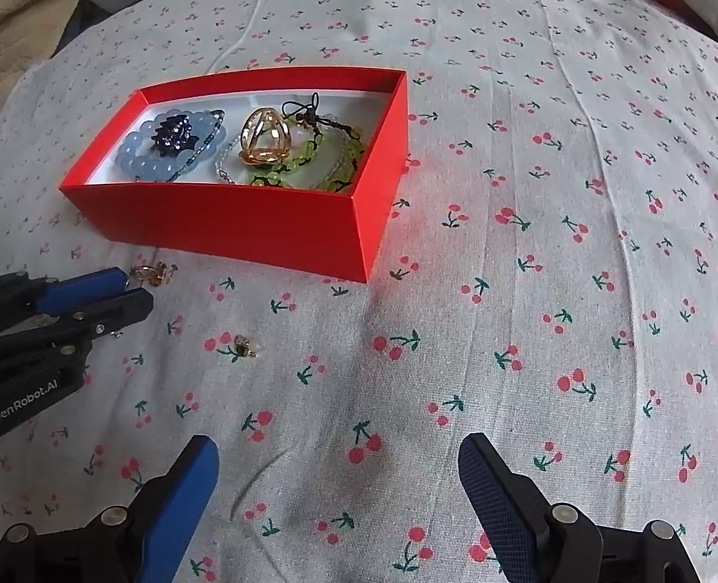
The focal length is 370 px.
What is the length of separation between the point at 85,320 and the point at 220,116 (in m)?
0.12

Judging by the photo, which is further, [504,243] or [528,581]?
[504,243]

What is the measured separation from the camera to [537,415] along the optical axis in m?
0.13

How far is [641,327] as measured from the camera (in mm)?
140

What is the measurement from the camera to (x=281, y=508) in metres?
0.12

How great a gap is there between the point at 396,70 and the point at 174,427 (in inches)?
7.69

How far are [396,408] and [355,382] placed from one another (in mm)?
19

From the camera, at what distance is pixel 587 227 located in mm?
168

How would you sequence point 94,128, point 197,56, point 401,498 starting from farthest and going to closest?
point 197,56
point 94,128
point 401,498

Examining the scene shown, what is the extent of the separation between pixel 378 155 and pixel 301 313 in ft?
0.24

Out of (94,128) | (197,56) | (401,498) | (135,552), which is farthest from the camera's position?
(197,56)

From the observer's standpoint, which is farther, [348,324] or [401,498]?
[348,324]

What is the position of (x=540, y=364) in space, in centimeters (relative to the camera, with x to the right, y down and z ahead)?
(7.4, 2.8, 13.8)

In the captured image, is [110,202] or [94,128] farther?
[94,128]

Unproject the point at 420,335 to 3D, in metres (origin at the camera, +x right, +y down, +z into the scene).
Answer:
(0.025, 0.017, 0.150)

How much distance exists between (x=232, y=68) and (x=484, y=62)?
20.1 centimetres

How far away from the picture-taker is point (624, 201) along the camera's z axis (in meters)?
0.17

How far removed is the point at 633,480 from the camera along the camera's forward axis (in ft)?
0.36

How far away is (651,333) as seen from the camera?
138 mm

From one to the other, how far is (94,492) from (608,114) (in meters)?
0.40

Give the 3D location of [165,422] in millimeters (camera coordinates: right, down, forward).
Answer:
(-87, 57, 145)

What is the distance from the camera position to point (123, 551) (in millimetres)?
53

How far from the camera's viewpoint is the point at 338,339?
6.11 inches
